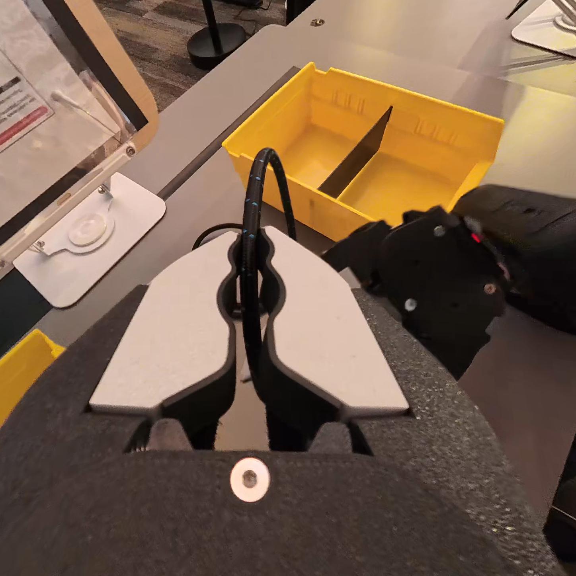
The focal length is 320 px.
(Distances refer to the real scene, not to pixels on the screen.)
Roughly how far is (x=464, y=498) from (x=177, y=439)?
0.157ft

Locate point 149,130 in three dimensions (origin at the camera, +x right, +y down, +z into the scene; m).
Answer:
(-0.183, -0.207, 0.382)

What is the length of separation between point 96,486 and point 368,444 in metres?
0.045

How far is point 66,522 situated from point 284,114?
0.533 meters

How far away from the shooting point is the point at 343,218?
0.384 meters

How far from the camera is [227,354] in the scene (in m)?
0.075

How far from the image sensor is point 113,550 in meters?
0.044

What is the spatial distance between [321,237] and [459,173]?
0.713 feet

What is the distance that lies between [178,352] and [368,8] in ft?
3.299

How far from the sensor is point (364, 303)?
0.308ft

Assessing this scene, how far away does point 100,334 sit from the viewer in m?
0.075

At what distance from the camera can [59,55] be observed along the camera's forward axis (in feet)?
0.940

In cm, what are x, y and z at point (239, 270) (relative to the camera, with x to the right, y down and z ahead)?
(-2.0, -0.8, 12.3)

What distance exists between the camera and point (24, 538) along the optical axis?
4.3 centimetres

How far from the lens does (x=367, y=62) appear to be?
24.27 inches

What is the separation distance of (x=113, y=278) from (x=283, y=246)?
425 millimetres

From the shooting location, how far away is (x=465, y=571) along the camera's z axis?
48 mm

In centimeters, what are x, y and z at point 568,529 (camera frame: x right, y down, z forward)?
(27.6, 23.7, 38.4)
